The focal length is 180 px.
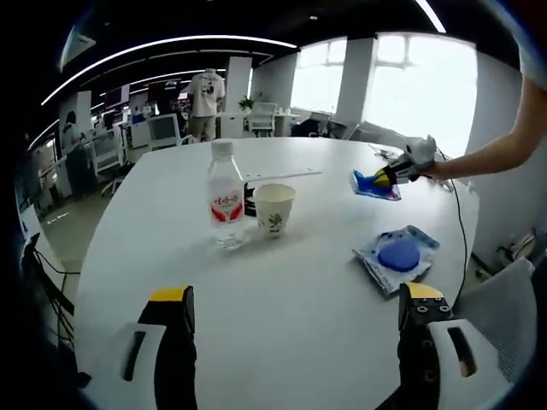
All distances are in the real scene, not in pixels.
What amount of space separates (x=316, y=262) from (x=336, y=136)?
9.028ft

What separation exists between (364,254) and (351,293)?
0.081 metres

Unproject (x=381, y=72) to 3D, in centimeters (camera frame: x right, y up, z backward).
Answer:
(140.4, 215.5, -193.0)

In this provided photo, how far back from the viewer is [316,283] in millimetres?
254

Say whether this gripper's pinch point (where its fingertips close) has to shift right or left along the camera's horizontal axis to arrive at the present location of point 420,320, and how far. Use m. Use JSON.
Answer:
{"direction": "right", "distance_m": 0.060}

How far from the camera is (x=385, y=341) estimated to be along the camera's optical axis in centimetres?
17.1

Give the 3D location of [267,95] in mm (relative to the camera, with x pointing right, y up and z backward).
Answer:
(-763, 3625, -4821)

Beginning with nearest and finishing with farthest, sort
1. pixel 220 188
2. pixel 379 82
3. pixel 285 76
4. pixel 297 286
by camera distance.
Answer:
pixel 220 188
pixel 297 286
pixel 379 82
pixel 285 76

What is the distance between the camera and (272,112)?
2961 mm

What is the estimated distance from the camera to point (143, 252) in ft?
0.789

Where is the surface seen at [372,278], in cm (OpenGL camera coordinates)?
(13.5, -11.3, -26.7)

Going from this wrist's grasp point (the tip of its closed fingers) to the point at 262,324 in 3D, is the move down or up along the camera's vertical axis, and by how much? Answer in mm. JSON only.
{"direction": "down", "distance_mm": 90}

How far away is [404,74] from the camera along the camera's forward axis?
164.2 centimetres

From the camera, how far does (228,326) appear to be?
0.590 ft

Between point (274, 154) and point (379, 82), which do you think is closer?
point (274, 154)

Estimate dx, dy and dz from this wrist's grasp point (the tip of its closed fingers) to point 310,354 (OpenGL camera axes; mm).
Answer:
(25, -118, -38)

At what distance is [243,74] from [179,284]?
6000 millimetres

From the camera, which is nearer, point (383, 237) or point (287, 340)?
point (287, 340)

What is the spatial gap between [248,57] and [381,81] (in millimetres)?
4303

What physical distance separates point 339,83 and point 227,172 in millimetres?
3543

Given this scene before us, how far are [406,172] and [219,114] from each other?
3137mm

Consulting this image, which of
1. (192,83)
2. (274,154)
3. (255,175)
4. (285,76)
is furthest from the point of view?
(285,76)

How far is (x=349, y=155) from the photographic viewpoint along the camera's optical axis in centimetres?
92.6

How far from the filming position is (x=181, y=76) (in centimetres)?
367.1

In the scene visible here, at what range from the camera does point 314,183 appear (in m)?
0.550

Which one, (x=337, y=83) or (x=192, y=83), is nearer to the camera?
(x=192, y=83)

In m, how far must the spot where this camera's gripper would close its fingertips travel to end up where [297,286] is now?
0.137
